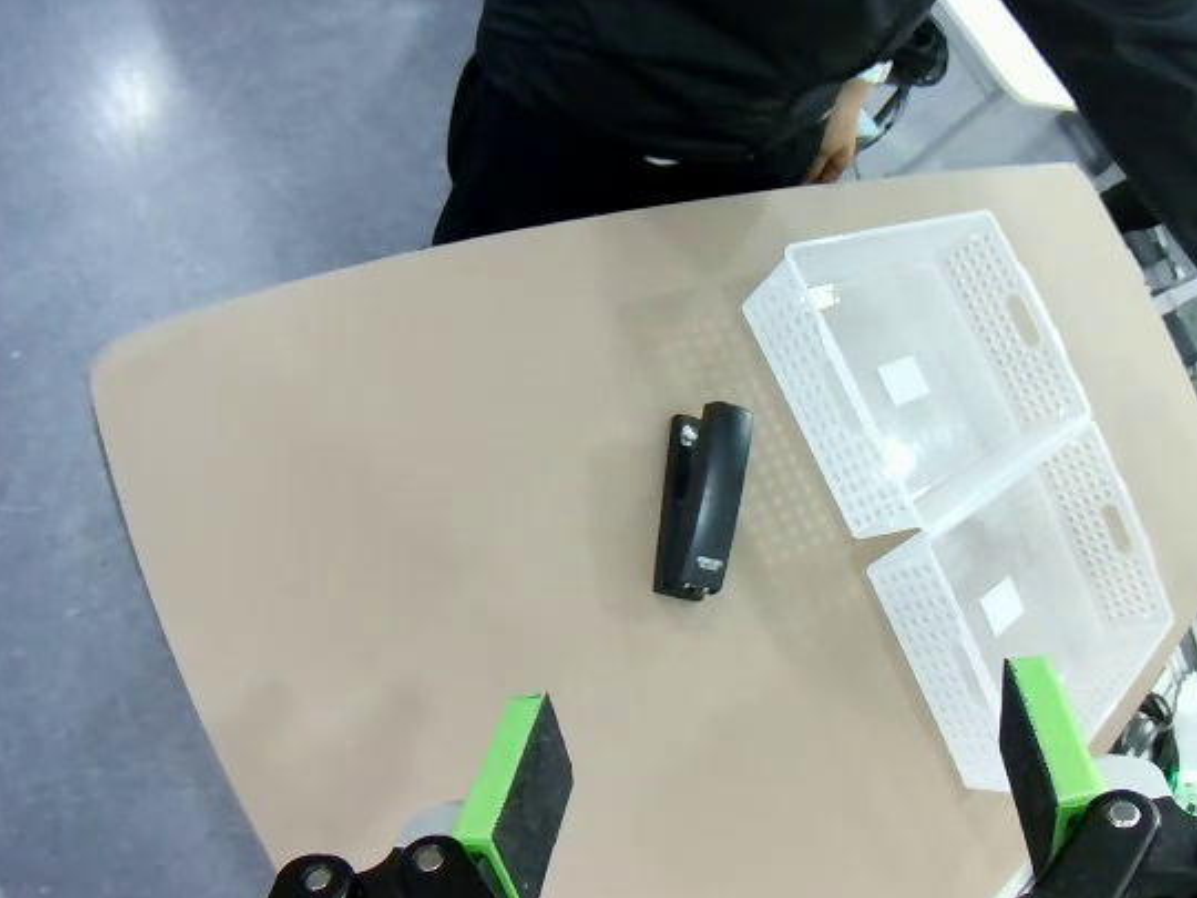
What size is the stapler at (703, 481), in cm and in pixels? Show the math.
True size ≈ 11.8 cm
Edge pixels: (689, 600), (714, 402)
Size in pixels = √((714 − 689)² + (600 − 402)²) = 200 px
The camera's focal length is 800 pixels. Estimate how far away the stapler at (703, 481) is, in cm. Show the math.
Distance from the camera = focal length × true size ÷ size in pixels = 800 × 11.8 ÷ 200 = 47.2 cm
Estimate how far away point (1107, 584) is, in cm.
70.2
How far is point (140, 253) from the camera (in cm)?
114.4
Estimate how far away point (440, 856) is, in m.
0.096
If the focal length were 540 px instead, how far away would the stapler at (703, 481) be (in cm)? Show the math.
Distance from the camera = focal length × true size ÷ size in pixels = 540 × 11.8 ÷ 200 = 31.9 cm
